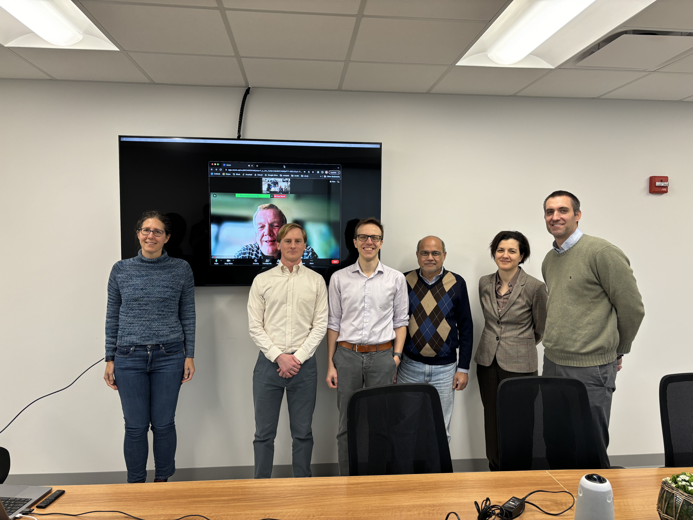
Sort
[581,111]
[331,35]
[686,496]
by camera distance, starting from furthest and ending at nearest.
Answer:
1. [581,111]
2. [331,35]
3. [686,496]

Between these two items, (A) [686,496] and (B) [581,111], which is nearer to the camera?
(A) [686,496]

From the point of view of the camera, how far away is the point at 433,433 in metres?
1.58

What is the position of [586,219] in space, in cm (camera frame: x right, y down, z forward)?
(195, -33, 332)

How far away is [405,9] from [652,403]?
353 cm

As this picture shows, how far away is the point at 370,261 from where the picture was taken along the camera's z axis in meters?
2.75

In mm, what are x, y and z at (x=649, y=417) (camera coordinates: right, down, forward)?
(2489, 1294, 3357)

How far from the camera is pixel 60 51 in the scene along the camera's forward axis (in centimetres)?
246

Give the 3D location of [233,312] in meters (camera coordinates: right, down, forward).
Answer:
(-0.85, 0.39, 3.09)

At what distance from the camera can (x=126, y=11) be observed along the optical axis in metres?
2.06

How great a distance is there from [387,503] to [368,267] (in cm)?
163

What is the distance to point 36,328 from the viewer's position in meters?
2.95

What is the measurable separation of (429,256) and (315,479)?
67.0 inches

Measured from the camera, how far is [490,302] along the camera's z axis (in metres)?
2.85

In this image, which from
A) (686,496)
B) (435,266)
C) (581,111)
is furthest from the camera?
(581,111)

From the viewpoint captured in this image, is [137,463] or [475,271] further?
[475,271]

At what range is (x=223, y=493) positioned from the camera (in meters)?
1.33

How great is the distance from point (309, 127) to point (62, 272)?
6.85 ft

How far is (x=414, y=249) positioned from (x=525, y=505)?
6.84ft

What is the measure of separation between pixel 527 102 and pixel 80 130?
3.39 meters

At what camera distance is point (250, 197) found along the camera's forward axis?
9.66 feet

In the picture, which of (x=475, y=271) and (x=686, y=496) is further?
(x=475, y=271)

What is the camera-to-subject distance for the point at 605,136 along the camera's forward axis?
3324mm
